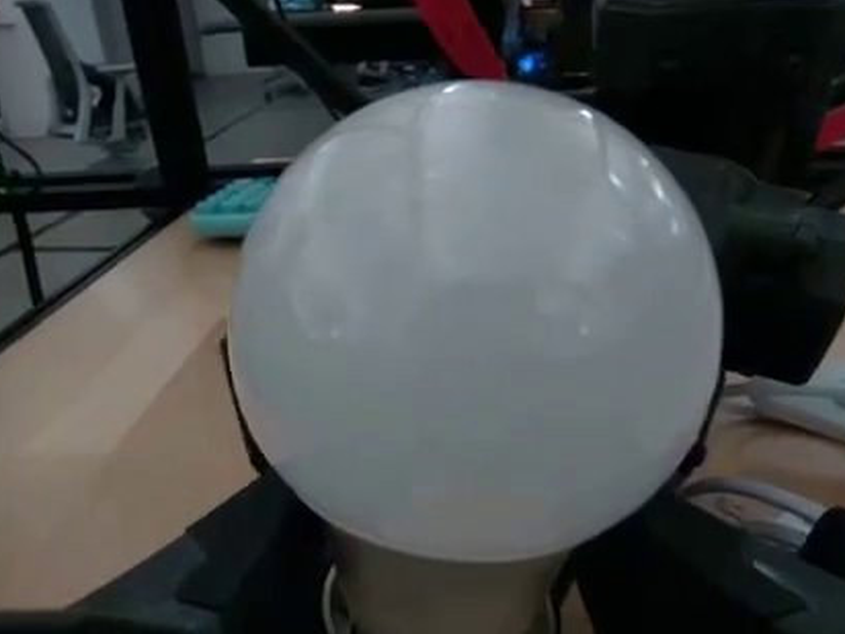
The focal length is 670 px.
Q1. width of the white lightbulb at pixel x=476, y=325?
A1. 51 millimetres

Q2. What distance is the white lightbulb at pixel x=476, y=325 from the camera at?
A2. 63 millimetres

